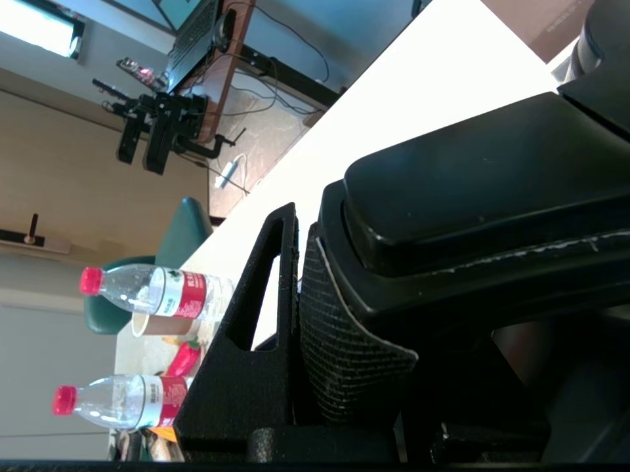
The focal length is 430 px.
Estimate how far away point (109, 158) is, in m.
2.66
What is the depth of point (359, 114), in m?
0.48
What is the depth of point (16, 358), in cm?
179.8
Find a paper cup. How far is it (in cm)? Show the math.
Pixel: (151, 325)
Endpoints: (131, 325), (197, 325)
Size in the image = 197 - 131 = 66 px
Real size: about 10.7 cm
Depth = focal length * real size / size in the image = 430 * 10.7 / 66 = 69.7 cm
